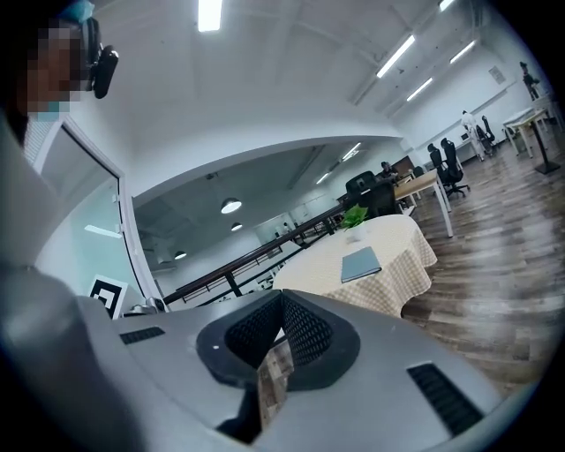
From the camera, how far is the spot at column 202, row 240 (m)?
5.24 metres
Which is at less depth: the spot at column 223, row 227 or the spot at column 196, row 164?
The spot at column 196, row 164
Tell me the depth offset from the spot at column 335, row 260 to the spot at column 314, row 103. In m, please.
1.54 metres
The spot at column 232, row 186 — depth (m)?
4.42 metres
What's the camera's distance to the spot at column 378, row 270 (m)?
0.38 metres
